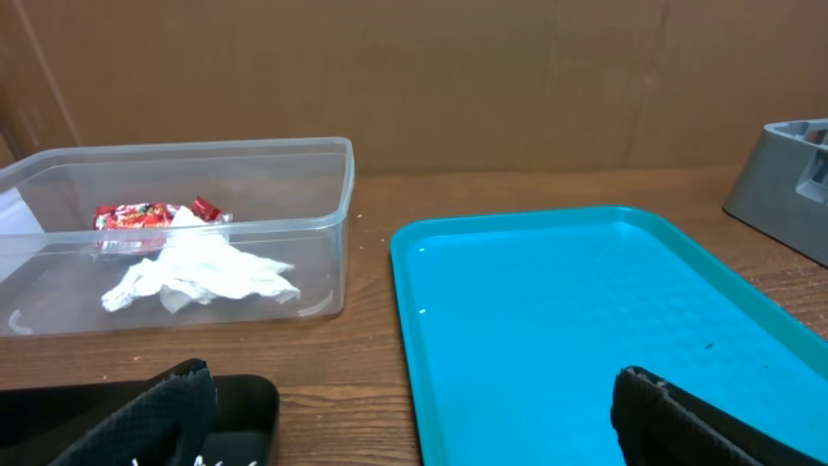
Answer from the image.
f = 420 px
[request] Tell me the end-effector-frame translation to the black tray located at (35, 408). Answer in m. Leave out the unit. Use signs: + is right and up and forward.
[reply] -0.222, -0.126, 0.103
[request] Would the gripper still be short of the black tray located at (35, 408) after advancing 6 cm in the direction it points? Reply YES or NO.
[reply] YES
